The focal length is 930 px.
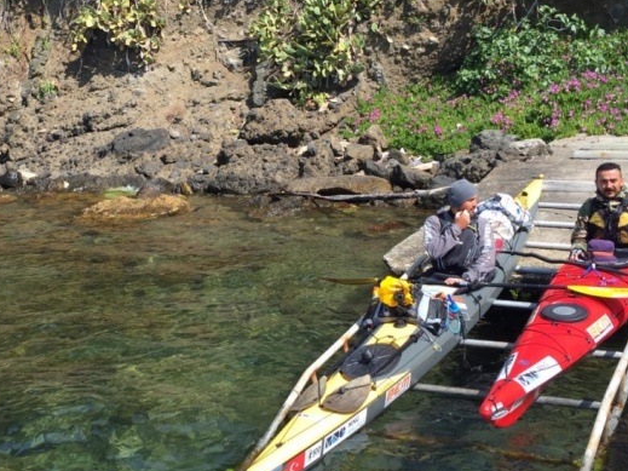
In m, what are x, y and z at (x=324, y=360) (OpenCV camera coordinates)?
(0.09, 0.97, 7.25)

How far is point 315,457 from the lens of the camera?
6.17 m

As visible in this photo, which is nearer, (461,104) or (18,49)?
(461,104)

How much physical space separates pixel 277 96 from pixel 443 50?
332 cm

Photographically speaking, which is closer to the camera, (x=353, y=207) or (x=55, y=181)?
(x=353, y=207)

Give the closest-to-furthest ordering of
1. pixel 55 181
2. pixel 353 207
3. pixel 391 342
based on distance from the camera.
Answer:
pixel 391 342, pixel 353 207, pixel 55 181

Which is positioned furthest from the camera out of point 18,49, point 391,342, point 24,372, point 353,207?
point 18,49

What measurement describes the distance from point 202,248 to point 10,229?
11.4 feet

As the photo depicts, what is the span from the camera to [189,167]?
1701 cm

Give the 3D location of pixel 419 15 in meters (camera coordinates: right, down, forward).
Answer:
(2.03, -4.25, 17.88)

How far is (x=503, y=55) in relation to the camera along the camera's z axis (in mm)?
16767

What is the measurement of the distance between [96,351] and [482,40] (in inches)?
424

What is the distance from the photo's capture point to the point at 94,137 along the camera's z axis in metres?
18.5

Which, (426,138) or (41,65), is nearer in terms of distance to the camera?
(426,138)

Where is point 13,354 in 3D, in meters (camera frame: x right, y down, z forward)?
(-2.91, 1.15, 9.07)

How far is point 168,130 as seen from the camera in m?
18.1

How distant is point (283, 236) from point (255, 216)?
1.31 m

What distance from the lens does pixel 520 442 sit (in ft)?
23.0

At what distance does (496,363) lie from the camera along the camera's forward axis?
8.69 metres

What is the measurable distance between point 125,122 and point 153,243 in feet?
20.6

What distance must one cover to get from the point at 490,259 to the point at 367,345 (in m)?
1.65

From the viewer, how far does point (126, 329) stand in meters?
9.68

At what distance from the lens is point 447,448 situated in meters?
6.99
